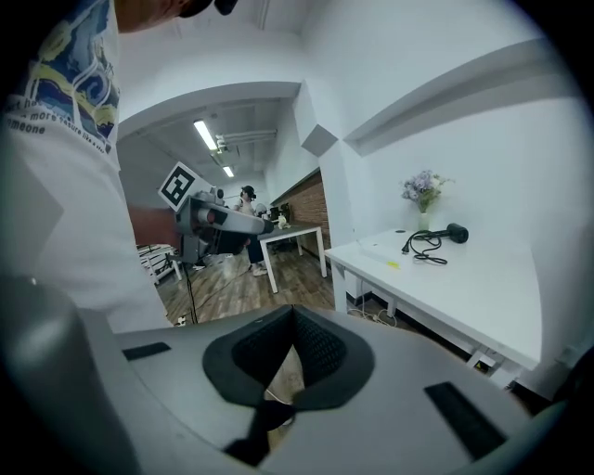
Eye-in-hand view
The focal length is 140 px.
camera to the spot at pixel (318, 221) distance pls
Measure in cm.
The camera is 226.6 centimeters from the spot at pixel (318, 221).
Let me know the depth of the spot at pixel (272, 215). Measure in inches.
Looks like 168.5 inches.
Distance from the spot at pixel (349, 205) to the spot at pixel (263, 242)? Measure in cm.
Roughly 105.3 centimeters in a straight line.
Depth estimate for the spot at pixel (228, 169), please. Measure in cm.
Its depth is about 459.8 centimeters.
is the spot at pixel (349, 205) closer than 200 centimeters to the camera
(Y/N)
Y
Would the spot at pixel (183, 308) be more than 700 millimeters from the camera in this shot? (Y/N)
Y
